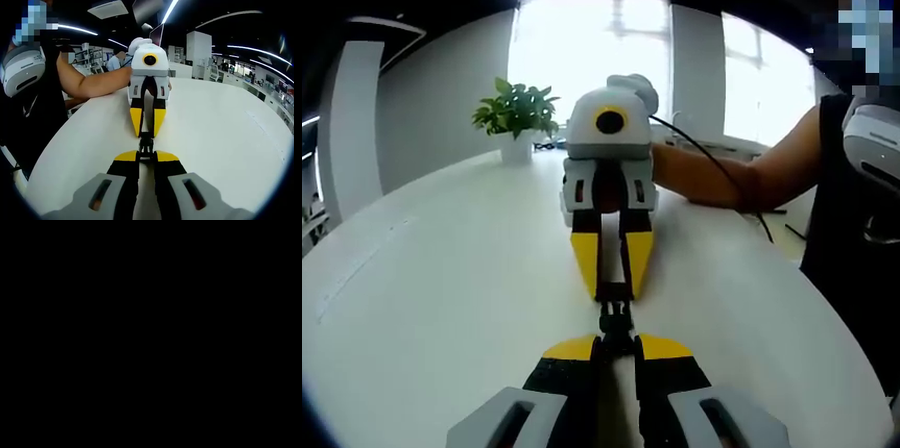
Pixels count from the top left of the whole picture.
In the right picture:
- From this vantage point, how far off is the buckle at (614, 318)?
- 0.130 m
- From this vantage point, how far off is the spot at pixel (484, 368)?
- 0.097 m
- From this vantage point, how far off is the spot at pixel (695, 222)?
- 0.281 m
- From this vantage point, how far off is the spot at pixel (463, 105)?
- 1.902 m
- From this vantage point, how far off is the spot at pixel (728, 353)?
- 0.104 m
